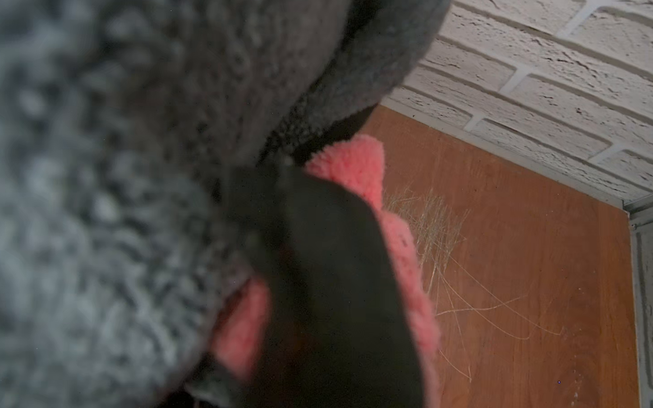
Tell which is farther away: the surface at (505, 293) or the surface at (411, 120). The surface at (411, 120), it's more distant.
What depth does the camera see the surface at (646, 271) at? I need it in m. 0.466m or so.
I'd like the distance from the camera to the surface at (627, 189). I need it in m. 0.516m, roughly.
